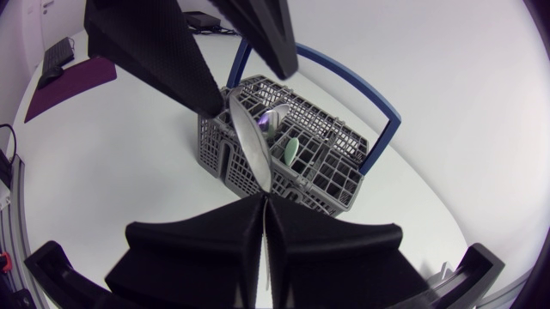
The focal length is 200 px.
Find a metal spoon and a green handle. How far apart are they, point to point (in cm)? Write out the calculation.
Metal spoon: at (250, 136), depth: about 9.7 cm
Green handle: at (289, 150), depth: about 19.3 cm
Gap in the image plane: about 3.2 cm
Depth gap = 19.3 - 9.7 = 9.6 cm
Total distance = sqrt(gap in the image plane^2 + depth gap^2) = sqrt(3.2^2 + 9.6^2) = 10.1 cm
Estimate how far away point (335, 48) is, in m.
0.553
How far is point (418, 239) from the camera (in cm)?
31.2
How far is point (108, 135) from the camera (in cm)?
28.8
